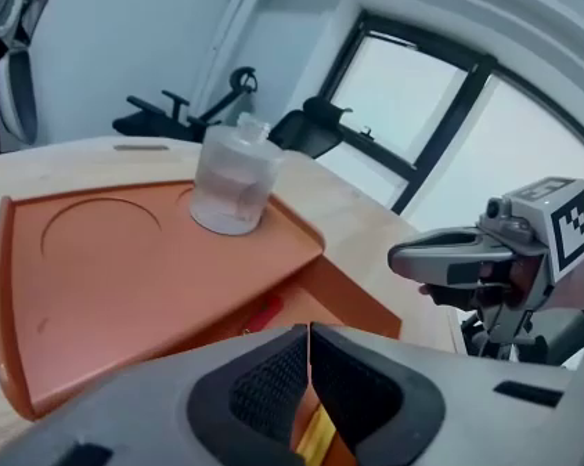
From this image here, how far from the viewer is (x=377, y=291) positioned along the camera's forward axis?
12.37 inches

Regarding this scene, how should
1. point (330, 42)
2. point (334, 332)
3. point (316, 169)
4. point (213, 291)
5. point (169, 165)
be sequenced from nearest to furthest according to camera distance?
point (334, 332) → point (213, 291) → point (169, 165) → point (316, 169) → point (330, 42)

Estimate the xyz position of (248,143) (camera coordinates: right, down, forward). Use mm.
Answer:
(-32, -65, 143)

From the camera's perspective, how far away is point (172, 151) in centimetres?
39.3

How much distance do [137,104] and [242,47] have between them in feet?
3.296

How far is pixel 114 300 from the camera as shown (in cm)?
8.8

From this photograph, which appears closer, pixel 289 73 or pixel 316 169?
pixel 316 169

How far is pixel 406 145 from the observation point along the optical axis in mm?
1172

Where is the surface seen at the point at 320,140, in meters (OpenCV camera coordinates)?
(0.147, -0.487, 1.030)

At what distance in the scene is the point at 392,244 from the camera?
1.646 feet

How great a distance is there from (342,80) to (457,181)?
41.62 inches

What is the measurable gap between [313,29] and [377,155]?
937 mm

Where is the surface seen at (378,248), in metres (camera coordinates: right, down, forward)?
(0.192, 0.035, 0.445)

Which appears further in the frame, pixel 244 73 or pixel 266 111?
pixel 266 111

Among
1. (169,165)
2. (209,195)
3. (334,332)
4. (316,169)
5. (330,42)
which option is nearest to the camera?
(334,332)

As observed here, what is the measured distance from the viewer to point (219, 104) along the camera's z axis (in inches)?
40.68

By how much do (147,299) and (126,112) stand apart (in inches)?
77.70

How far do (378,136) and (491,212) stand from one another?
52.05 inches

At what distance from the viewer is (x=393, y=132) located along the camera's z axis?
1.192m

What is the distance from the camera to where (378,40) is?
105.2 cm

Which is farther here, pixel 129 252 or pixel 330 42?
pixel 330 42

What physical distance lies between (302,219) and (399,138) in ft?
4.323

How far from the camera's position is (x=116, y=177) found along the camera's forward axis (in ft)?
0.837
